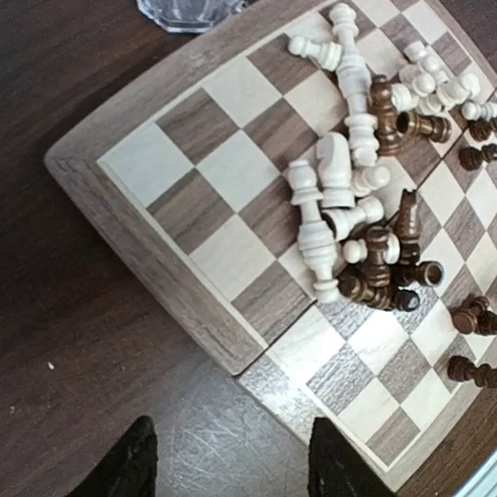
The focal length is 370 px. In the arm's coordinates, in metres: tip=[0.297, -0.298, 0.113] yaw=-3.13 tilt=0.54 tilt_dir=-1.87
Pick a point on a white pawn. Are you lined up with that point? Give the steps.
White pawn: pixel (324, 53)
Going straight down, the gripper lands at: (200, 357)
Gap right in the picture: about 0.059 m
Gap up in the picture: about 0.161 m
Picture right, in the arm's axes = (cos(yaw), sin(yaw)) = (cos(-3.13), sin(-3.13)) = (-1.000, -0.012)
Picture up, in the arm's axes = (-sin(yaw), cos(yaw)) = (0.012, -1.000)
Move = gap right * picture right + gap up * picture up = 0.059 * (-1.000, -0.012) + 0.161 * (0.012, -1.000) = (-0.057, -0.162) m
Goal = tip + move = (0.297, -0.298) + (-0.057, -0.162) = (0.240, -0.460) m
Length of the move = sqrt((-0.057)^2 + (-0.162)^2) = 0.172 m
Lined up (within 0.02 m)? 0.172 >= 0.02, so no
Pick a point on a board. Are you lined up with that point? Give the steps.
Board: pixel (174, 166)
Going straight down, the gripper lands at: (200, 357)
Gap right in the picture: about -0.016 m
Gap up in the picture: about 0.095 m
Picture right, in the arm's axes = (cos(yaw), sin(yaw)) = (cos(-3.13), sin(-3.13)) = (-1.000, -0.012)
Picture up, in the arm's axes = (-sin(yaw), cos(yaw)) = (0.012, -1.000)
Move = gap right * picture right + gap up * picture up = -0.016 * (-1.000, -0.012) + 0.095 * (0.012, -1.000) = (0.017, -0.095) m
Goal = tip + move = (0.297, -0.298) + (0.017, -0.095) = (0.314, -0.393) m
Length of the move = sqrt(0.017^2 + (-0.095)^2) = 0.097 m
Lined up (within 0.02 m)? 0.097 >= 0.02, so no
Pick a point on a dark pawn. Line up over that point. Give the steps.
Dark pawn: pixel (471, 158)
Going straight down, the gripper lands at: (200, 357)
Gap right in the picture: about 0.161 m
Gap up in the picture: about 0.115 m
Picture right, in the arm's axes = (cos(yaw), sin(yaw)) = (cos(-3.13), sin(-3.13)) = (-1.000, -0.012)
Picture up, in the arm's axes = (-sin(yaw), cos(yaw)) = (0.012, -1.000)
Move = gap right * picture right + gap up * picture up = 0.161 * (-1.000, -0.012) + 0.115 * (0.012, -1.000) = (-0.160, -0.117) m
Goal = tip + move = (0.297, -0.298) + (-0.160, -0.117) = (0.137, -0.415) m
Length of the move = sqrt((-0.160)^2 + (-0.117)^2) = 0.198 m
Already lined up (within 0.02 m)? 0.198 >= 0.02, so no
